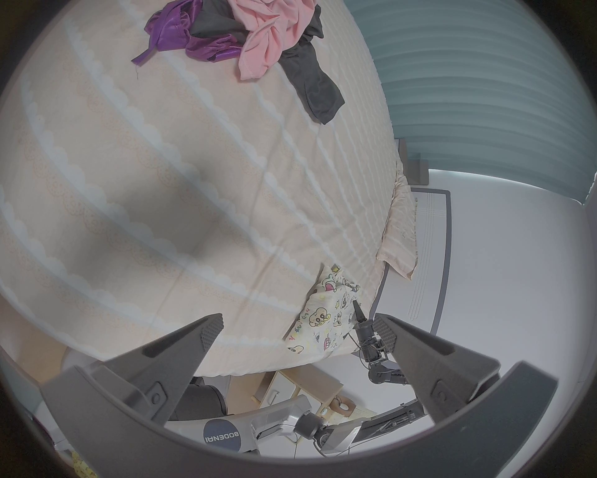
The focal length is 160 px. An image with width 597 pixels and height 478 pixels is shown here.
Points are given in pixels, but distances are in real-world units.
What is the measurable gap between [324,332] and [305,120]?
435mm

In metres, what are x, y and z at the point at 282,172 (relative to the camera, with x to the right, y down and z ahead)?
(-0.022, -0.102, 0.236)

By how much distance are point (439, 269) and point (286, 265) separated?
1.158m

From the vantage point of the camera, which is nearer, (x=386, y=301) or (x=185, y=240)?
(x=185, y=240)

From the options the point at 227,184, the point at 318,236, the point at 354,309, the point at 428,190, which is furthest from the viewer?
the point at 428,190

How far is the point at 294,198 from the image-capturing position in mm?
265

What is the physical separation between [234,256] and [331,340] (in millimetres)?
371

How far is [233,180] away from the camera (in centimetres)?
18.2

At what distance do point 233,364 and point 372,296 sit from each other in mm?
931

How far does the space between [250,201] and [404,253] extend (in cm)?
98.4

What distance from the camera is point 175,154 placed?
4.95 inches

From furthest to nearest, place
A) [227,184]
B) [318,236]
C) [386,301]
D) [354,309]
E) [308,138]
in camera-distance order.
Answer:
[386,301], [354,309], [318,236], [308,138], [227,184]

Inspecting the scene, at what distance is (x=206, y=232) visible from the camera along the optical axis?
16.8 centimetres

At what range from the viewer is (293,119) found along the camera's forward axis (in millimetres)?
232

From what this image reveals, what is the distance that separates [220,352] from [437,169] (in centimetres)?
203.2

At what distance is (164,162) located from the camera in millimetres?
120

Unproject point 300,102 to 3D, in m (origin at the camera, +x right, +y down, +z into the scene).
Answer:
(0.005, -0.245, 0.235)

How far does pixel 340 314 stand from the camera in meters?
0.404

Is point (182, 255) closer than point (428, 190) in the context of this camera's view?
Yes

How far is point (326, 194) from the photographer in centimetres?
33.7

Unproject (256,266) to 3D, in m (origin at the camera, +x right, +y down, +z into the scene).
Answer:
(-0.060, 0.040, 0.230)

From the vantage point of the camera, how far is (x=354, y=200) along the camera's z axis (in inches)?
17.97

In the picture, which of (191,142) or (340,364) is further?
(340,364)
